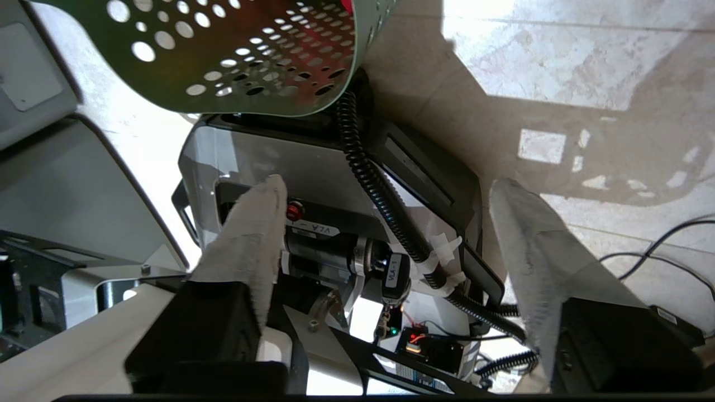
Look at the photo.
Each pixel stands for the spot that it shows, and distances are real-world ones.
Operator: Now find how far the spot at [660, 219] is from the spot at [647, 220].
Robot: The distance is about 0.7 in.
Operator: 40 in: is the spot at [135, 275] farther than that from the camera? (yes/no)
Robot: no
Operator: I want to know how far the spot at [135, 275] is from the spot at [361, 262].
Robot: Approximately 13.1 in.
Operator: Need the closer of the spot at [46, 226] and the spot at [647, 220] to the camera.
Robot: That's the spot at [647, 220].
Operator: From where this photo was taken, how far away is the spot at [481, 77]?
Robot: The spot at [481, 77] sits about 21.0 in away.
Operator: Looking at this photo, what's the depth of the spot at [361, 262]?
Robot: It's 24.2 in away.
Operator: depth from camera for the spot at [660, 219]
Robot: It's 22.5 in away.
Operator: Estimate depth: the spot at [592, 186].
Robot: 23.0 in.
